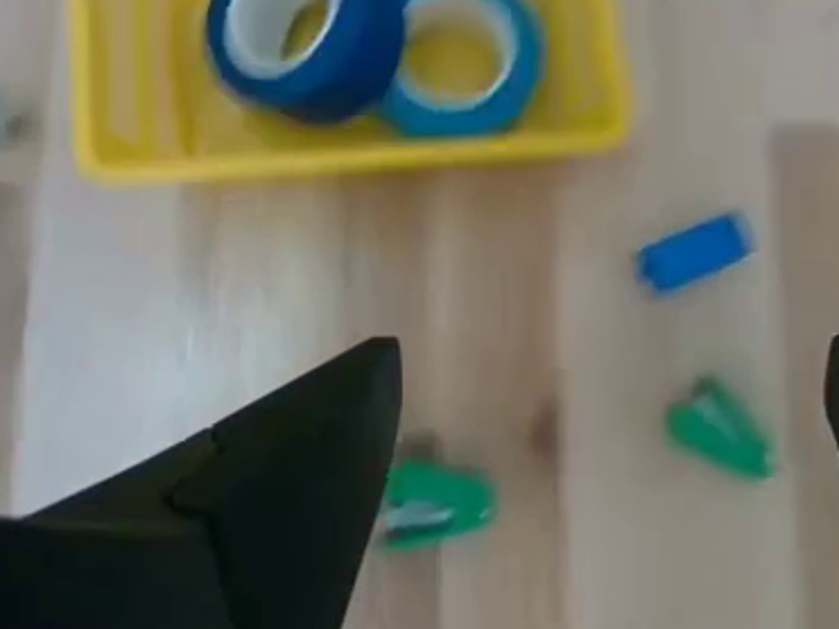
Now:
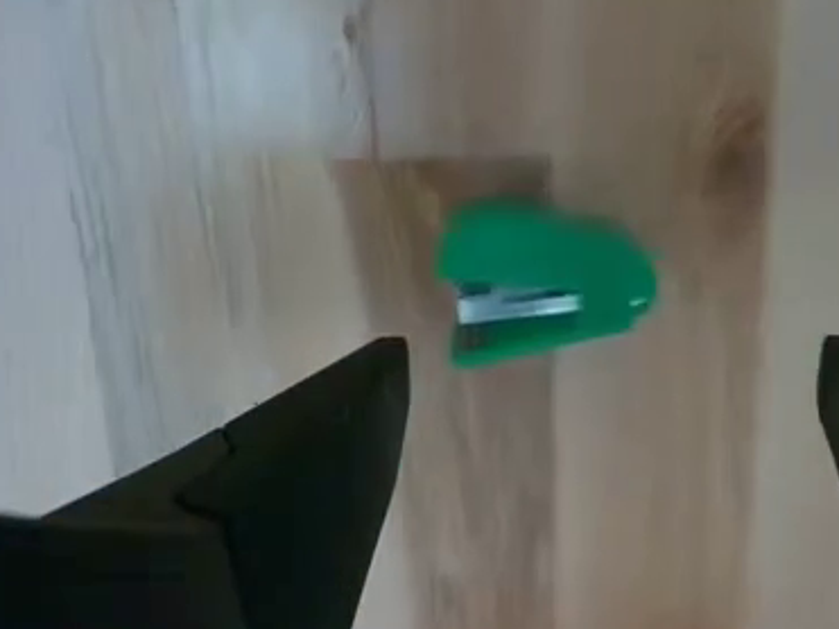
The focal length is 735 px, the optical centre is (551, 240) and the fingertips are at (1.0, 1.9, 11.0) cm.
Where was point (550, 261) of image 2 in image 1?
[439, 488]
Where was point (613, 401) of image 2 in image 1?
[477, 580]
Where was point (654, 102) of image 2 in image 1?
[496, 402]
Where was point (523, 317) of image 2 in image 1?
[421, 523]
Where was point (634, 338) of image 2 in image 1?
[486, 532]
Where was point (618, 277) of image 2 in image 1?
[477, 496]
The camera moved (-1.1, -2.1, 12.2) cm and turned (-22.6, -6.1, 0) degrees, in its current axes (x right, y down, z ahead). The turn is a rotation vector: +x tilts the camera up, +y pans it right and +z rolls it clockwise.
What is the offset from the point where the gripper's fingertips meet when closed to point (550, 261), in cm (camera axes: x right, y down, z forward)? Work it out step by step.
Match in image 1: (439, 488)
Lens distortion: small
Without the rotation = (439, 488) rotated by (22.6, 6.1, 0) degrees = (523, 188)
Parallax in y = 188 - 261 = -73 px
Pixels from centre = 188 - 240 = -52 px
Depth = (focal length * move down - pixels from centre * move ahead) / parallax = (735 * (-2.1) - (-52) * 12.2) / (-73) = (-1543.5 - (-634.4)) / (-73) = -909.1 / (-73) = 12.5 cm
Right of the camera = (x - centre x) * depth / focal length = (550 - 551) * 12.5 / 735 = 0.0 cm
Down from the camera = (y - centre y) * depth / focal length = (261 - 240) * 12.5 / 735 = 0.4 cm
Offset = (right, down, depth) - fingertips = (0.0, 0.4, 12.5) - (1.0, 1.9, 11.0) = (-1.0, -1.5, 1.5) cm
Would the fingertips close on that exact spot? no
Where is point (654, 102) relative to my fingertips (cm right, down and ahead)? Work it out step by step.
Match in image 1: (496, 402)
Lens distortion: small
Without the rotation = (496, 402) rotated by (22.6, 6.1, 0) degrees = (576, 108)
Parallax in x = 576 - 654 = -78 px
Pixels from centre = 576 - 551 = 25 px
Depth = (focal length * move right - pixels from centre * move ahead) / parallax = (735 * (-1.1) - 25 * 12.2) / (-78) = (-808.5 - 305) / (-78) = -1113.5 / (-78) = 14.3 cm
Right of the camera = (x - centre x) * depth / focal length = (654 - 551) * 14.3 / 735 = 2.0 cm
Down from the camera = (y - centre y) * depth / focal length = (102 - 240) * 14.3 / 735 = -2.7 cm
Offset = (right, down, depth) - fingertips = (2.0, -2.7, 14.3) - (1.0, 1.9, 11.0) = (1.0, -4.6, 3.3) cm
Would the fingertips close on that exact spot? no
